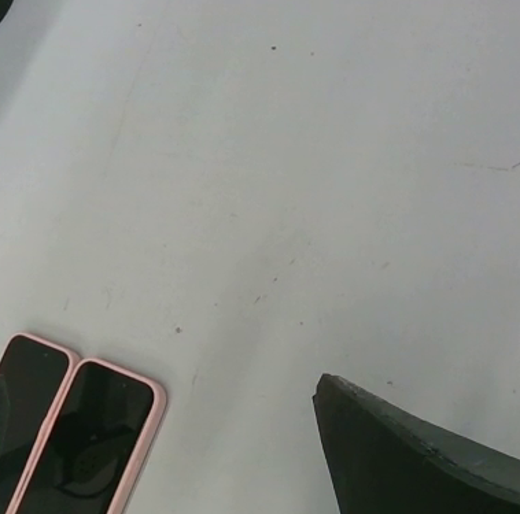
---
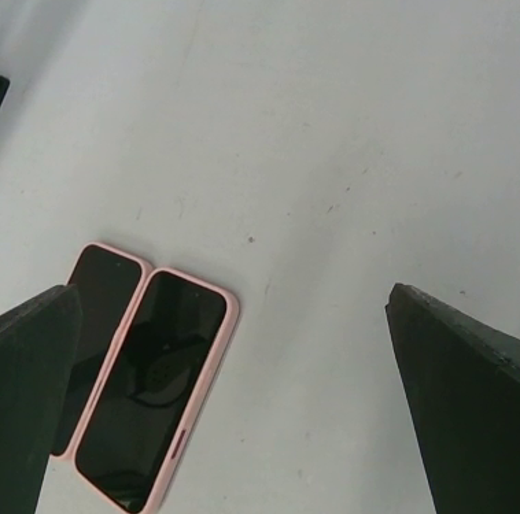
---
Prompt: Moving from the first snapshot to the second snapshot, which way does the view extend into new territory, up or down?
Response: down

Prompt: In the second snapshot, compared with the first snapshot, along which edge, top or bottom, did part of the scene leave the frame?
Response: top

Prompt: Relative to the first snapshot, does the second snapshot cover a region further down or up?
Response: down

